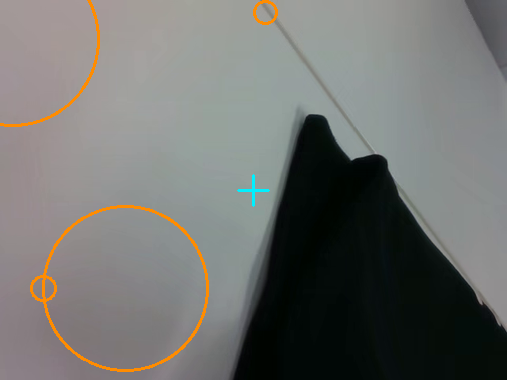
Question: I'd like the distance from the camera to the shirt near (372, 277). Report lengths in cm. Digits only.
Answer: 25.0

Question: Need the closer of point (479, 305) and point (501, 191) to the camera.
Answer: point (479, 305)

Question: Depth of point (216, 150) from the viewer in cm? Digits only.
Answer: 22.1

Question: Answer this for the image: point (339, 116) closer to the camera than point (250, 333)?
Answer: No

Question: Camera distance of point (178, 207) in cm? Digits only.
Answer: 19.3

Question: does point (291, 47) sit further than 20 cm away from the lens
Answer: Yes

